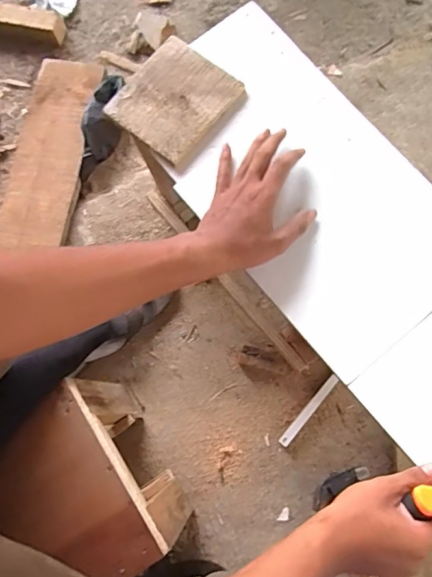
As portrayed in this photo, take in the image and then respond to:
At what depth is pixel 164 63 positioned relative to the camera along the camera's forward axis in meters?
0.573

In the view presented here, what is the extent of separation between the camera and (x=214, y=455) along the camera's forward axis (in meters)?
0.708

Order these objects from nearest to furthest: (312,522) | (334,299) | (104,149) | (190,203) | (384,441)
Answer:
1. (312,522)
2. (334,299)
3. (190,203)
4. (384,441)
5. (104,149)

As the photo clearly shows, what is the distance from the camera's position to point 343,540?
1.207ft

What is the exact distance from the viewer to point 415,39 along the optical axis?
86.5cm

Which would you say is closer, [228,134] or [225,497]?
[228,134]

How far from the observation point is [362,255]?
1.642 ft

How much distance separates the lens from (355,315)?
483mm

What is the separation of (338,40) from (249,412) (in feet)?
2.378

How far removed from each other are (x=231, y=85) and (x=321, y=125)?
0.118 meters

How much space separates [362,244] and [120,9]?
0.768m

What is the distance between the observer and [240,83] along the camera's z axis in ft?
1.823

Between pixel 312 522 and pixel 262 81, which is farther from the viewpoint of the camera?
pixel 262 81

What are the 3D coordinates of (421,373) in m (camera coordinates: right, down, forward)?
(0.210, 0.087, 0.455)

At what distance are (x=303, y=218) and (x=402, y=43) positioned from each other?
1.992 ft

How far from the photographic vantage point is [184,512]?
2.090 feet

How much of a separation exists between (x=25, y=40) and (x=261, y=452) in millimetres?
882

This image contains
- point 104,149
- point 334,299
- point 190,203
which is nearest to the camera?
point 334,299

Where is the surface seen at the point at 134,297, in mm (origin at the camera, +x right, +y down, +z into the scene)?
(-69, 8, 400)

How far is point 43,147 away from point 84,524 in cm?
64.2

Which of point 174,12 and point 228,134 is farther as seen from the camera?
point 174,12

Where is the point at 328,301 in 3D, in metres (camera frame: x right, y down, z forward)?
(0.122, 0.014, 0.490)

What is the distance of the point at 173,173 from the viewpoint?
0.551m
